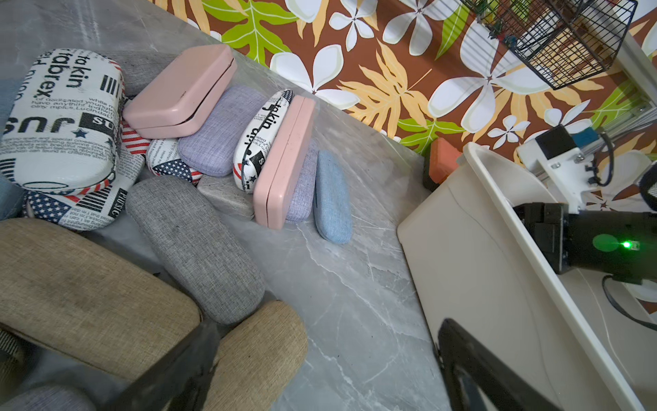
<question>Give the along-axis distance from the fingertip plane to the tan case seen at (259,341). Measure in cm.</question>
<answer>6.3</answer>
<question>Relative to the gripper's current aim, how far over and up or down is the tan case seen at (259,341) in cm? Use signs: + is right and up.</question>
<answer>(-5.7, -9.9)</answer>
